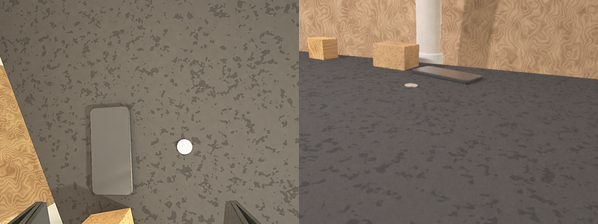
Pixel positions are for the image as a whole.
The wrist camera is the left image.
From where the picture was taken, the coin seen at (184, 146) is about 337 millimetres away.
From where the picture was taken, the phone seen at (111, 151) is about 353 millimetres away.
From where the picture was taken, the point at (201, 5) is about 345 millimetres away.
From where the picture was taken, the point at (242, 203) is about 318 millimetres away.
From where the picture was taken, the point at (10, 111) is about 709 millimetres away.
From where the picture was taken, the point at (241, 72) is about 327 millimetres away.
